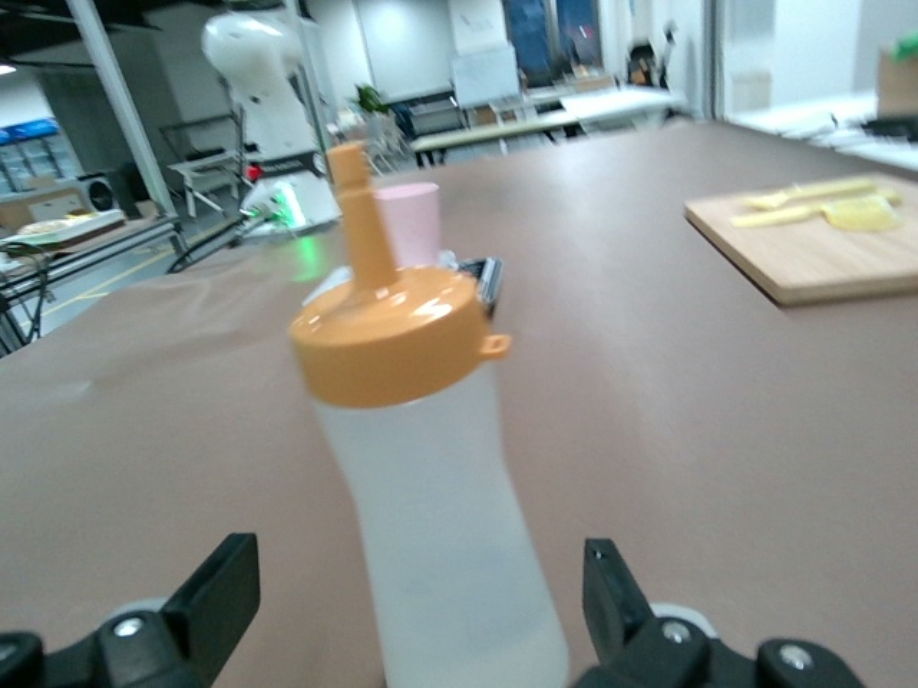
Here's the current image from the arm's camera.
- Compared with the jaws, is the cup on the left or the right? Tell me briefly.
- Going by the photo, left.
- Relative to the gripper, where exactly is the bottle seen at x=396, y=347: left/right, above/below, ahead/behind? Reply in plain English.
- 0.2 inches to the left, 2.5 inches up and 1.2 inches back in the gripper frame.
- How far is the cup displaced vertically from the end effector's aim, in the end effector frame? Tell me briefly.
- Just 6.0 inches up.
